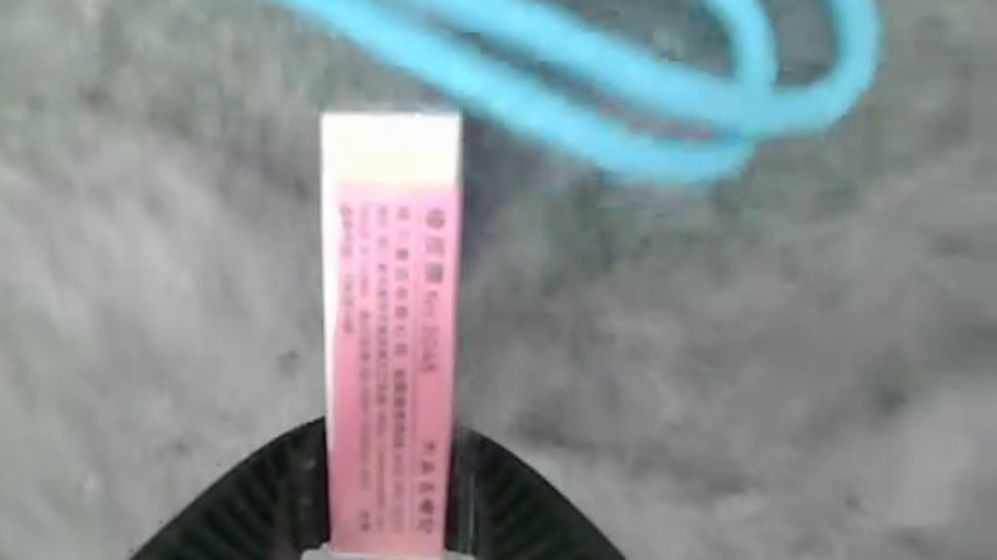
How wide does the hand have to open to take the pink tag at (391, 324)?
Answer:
0.7 in
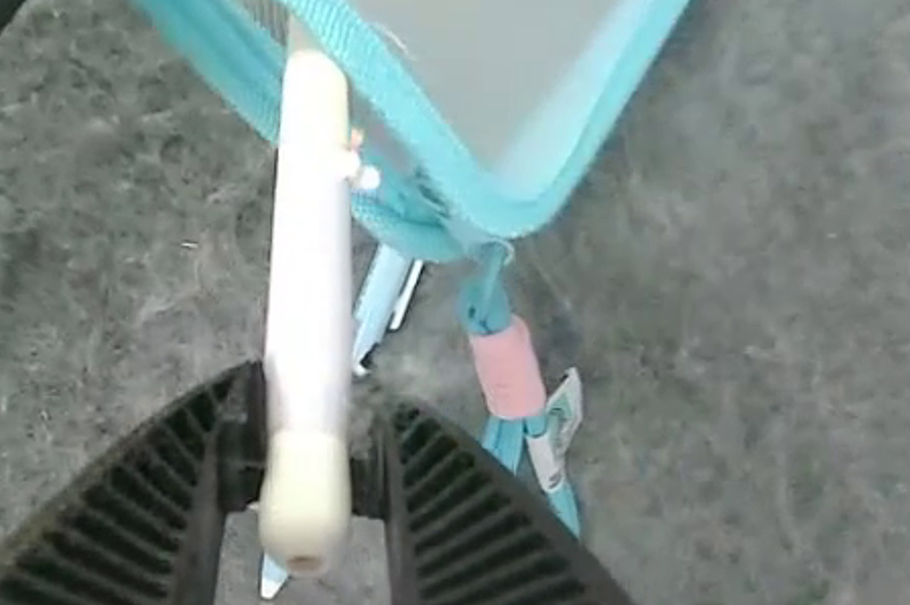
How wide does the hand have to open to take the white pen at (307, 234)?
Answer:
0.5 in
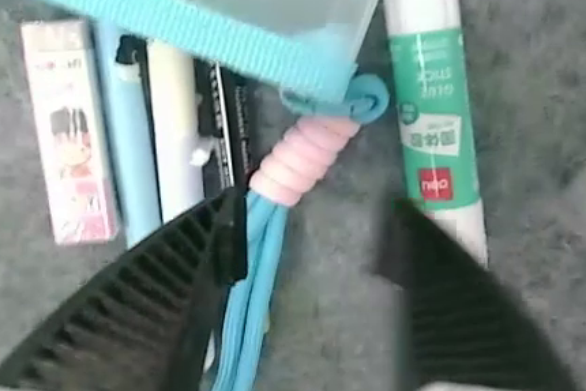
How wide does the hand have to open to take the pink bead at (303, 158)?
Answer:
0.6 in
